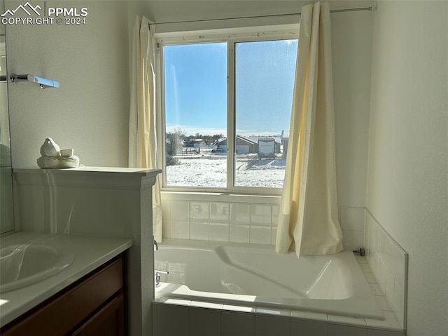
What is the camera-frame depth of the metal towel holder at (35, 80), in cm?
151.7
